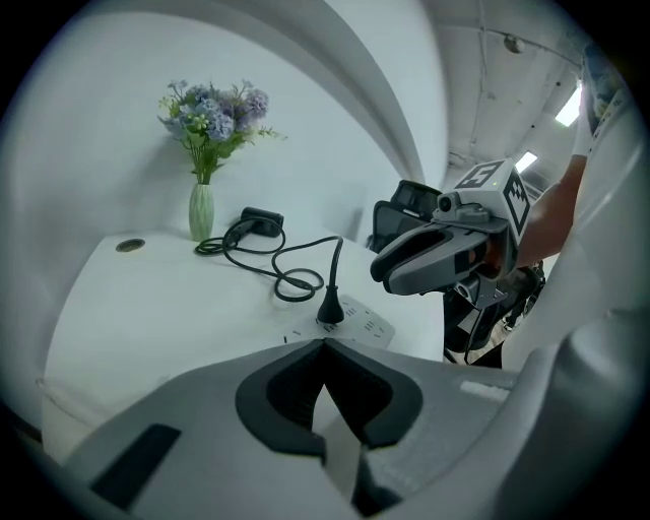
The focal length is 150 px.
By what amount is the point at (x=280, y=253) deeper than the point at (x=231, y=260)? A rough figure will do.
4 inches.
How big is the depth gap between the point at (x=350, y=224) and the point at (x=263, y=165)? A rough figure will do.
24 inches.
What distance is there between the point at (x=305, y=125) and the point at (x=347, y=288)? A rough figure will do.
24 inches.
